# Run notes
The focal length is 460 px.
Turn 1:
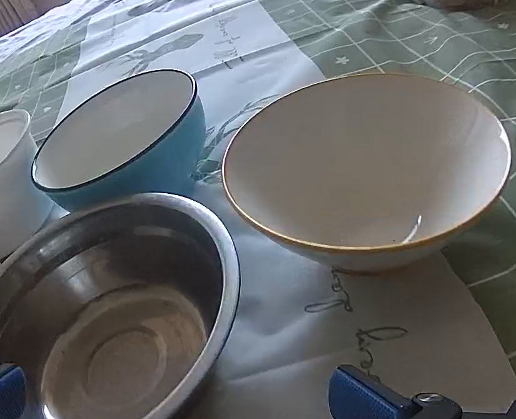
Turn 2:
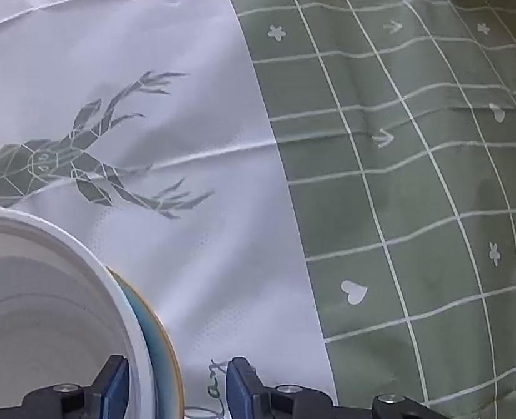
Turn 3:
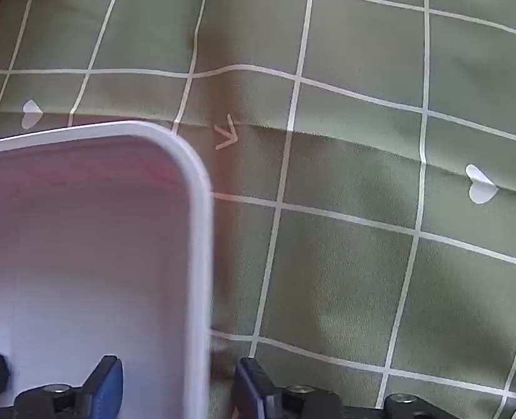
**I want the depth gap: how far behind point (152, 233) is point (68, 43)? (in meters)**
Point (68, 43) sits deeper in the scene than point (152, 233), by 0.046 m.

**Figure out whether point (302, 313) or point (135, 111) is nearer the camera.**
Comparing point (135, 111) with point (302, 313), the nearer to the camera is point (302, 313).

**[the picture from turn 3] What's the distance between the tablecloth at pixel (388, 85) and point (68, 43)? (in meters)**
As the crow flies, the tablecloth at pixel (388, 85) to point (68, 43) is 0.148 m.

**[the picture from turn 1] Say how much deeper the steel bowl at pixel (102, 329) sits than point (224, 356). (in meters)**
Compared with point (224, 356), the steel bowl at pixel (102, 329) is farther from the lens by 0.038 m.

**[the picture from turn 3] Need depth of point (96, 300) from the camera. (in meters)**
From the lens, point (96, 300) is about 0.156 m away.

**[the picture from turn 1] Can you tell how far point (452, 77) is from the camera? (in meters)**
The z-distance from the camera to point (452, 77) is 0.360 m.

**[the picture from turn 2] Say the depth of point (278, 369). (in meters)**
The estimated depth of point (278, 369) from the camera is 0.246 m.

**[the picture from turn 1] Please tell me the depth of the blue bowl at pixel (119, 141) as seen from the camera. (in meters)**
Seen from the camera, the blue bowl at pixel (119, 141) lies at a depth of 0.372 m.

